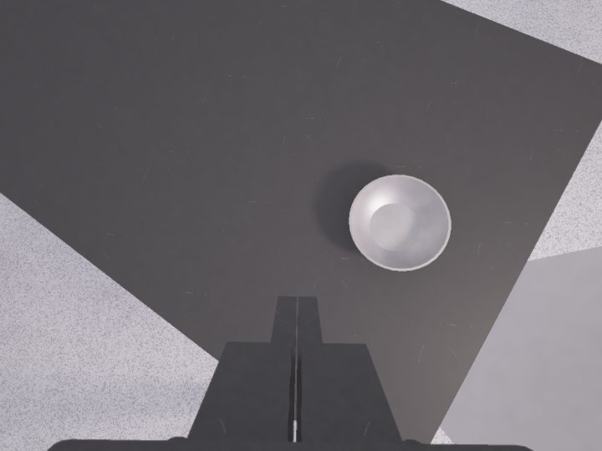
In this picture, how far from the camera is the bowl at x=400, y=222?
It's roughly 43.9 cm from the lens.

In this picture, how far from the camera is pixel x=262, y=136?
It's roughly 49.5 cm from the lens.

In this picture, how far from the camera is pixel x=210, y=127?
It's roughly 50.8 cm from the lens.

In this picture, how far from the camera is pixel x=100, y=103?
It's roughly 54.0 cm from the lens.

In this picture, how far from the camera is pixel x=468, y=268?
It's roughly 42.0 cm from the lens.

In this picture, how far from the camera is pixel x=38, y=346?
It's roughly 137.4 cm from the lens.

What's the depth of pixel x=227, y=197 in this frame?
Estimated at 47.7 cm.

